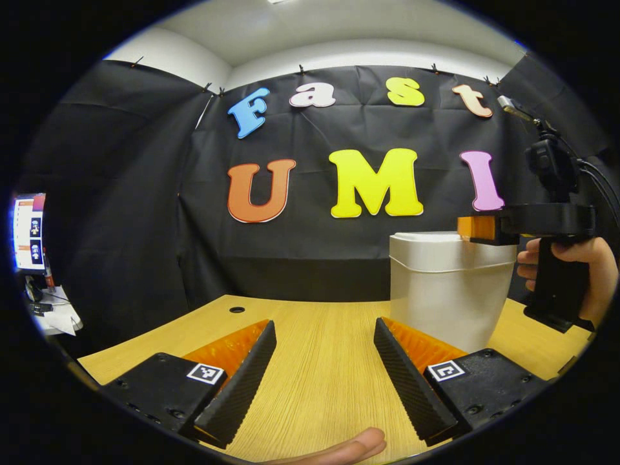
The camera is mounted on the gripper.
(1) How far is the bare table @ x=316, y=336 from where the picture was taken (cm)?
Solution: 43.6 cm
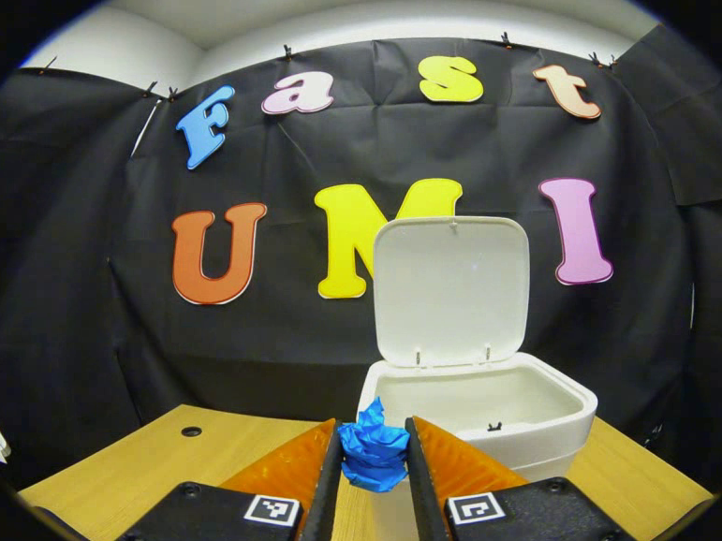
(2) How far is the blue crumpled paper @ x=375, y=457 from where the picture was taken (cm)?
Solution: 10.9 cm
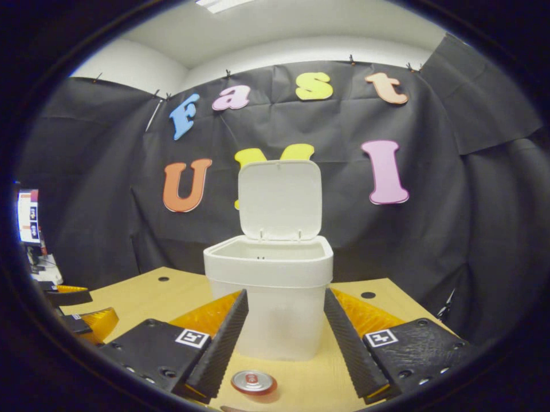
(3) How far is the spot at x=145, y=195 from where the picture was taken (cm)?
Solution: 85.4 cm
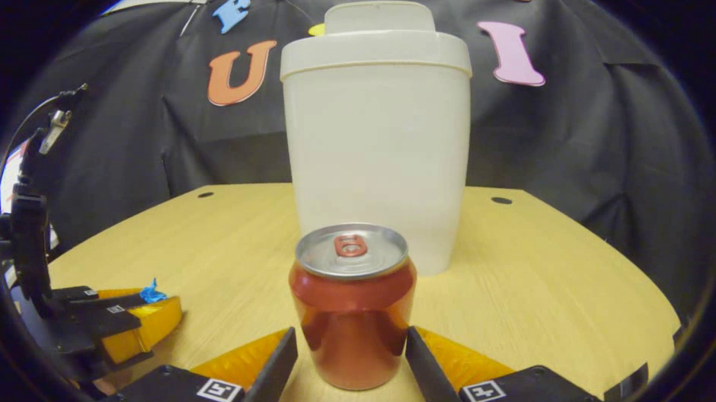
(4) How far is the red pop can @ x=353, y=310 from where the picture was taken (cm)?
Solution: 9.4 cm
